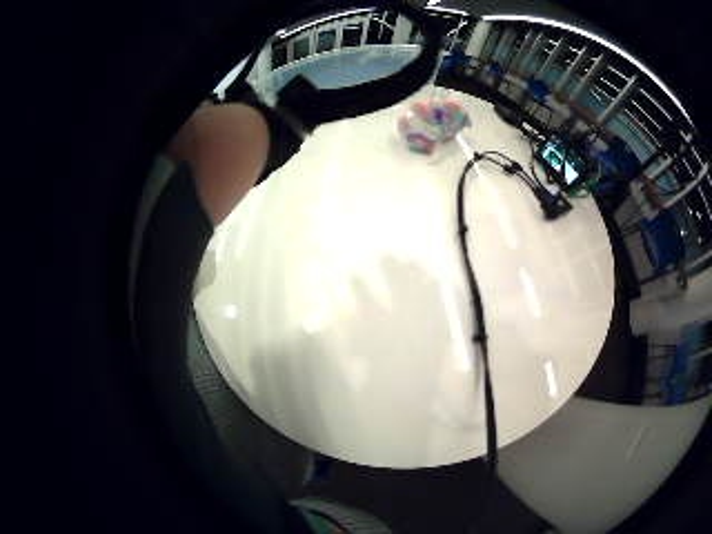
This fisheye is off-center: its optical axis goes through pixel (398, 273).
Q1. Is point column 352, row 330 more remote from the camera than point column 334, row 176?
A1. No.

Q2. I'm wondering how far point column 350, row 123 is from point column 457, row 377. Report lengths in inches.
A2. 17.9 in.

Q3. Point column 350, row 123 closer than point column 417, row 334?
A3. No.

